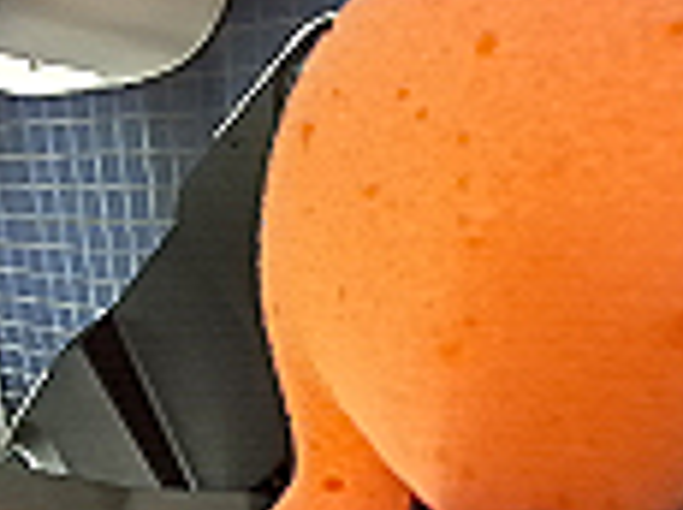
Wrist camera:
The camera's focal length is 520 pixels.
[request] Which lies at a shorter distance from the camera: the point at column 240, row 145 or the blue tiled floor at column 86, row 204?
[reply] the point at column 240, row 145
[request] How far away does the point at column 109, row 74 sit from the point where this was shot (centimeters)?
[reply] 72.4 cm
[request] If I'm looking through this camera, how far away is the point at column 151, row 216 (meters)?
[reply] 0.821 m
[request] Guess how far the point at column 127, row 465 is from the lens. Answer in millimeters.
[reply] 511 mm
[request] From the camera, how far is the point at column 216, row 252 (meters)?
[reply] 0.438 m
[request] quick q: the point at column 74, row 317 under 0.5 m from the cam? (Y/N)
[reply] N
